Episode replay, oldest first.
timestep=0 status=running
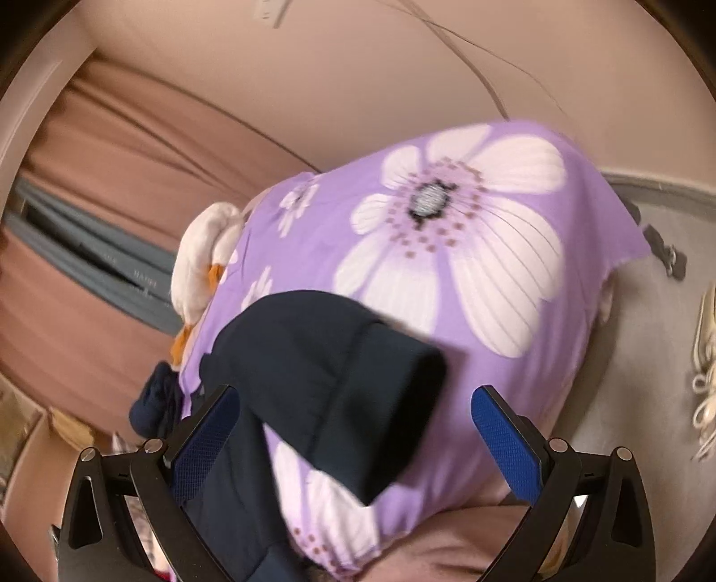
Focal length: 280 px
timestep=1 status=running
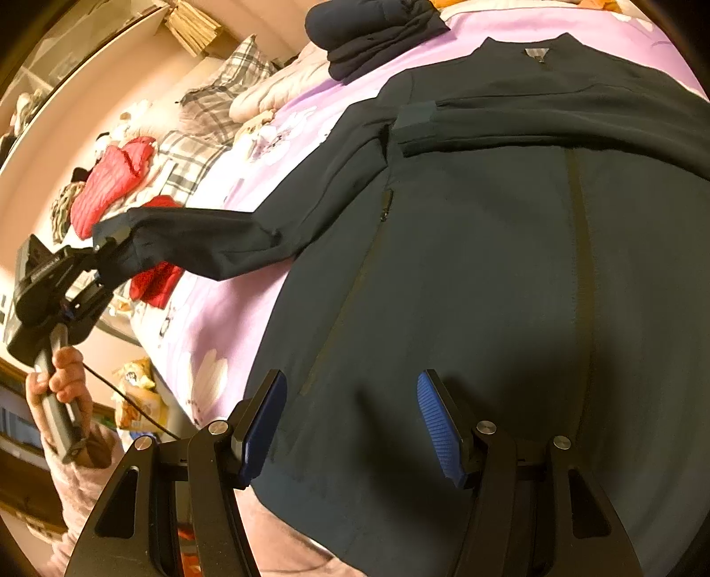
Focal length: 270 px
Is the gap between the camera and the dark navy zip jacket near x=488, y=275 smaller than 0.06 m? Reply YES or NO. NO.
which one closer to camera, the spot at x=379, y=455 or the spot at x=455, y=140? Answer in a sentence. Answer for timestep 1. It looks like the spot at x=379, y=455 is nearer.
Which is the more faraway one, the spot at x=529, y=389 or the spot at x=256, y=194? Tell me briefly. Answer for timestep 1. The spot at x=256, y=194, I'd say.
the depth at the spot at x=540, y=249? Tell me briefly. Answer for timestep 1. Around 0.125 m.
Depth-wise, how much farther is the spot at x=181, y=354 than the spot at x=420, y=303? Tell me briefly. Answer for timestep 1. Something like 0.201 m.
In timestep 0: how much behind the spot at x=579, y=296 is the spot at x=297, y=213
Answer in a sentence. That's about 0.387 m.
